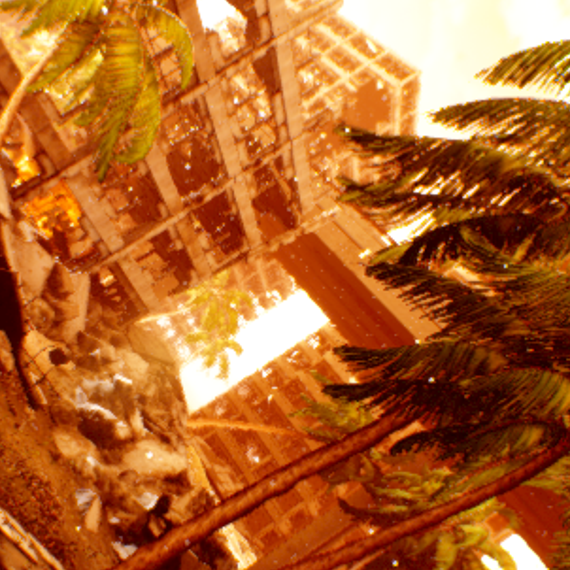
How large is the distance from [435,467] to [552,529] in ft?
23.8

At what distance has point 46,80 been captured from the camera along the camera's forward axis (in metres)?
12.8

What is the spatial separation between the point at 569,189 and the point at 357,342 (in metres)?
39.2

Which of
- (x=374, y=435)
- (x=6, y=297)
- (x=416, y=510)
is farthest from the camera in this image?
(x=416, y=510)

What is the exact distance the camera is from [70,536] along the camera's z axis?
35.8 feet

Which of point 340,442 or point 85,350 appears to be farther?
point 85,350

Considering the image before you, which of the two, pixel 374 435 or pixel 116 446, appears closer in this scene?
pixel 374 435

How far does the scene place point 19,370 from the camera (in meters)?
13.8

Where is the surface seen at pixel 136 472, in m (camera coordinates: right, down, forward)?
(-3.94, 4.98, 15.18)

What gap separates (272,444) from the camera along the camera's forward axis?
52.0 meters

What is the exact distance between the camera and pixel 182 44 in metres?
14.5

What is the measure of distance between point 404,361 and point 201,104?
60.5 feet

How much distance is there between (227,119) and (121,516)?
16057 millimetres

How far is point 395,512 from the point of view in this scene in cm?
2841

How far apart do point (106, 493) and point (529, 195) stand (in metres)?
11.2

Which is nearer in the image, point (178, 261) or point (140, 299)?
point (140, 299)

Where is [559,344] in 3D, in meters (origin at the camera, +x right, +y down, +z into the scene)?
(3.05, 0.71, 7.16)

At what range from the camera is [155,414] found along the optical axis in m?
23.4

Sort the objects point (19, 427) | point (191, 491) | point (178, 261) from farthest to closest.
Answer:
1. point (178, 261)
2. point (191, 491)
3. point (19, 427)

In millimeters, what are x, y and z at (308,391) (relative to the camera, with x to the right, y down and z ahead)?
(1915, 9856, 54535)

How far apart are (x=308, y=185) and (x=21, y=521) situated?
2312cm

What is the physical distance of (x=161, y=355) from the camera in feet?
107

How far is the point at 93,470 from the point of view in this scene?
14.0 metres
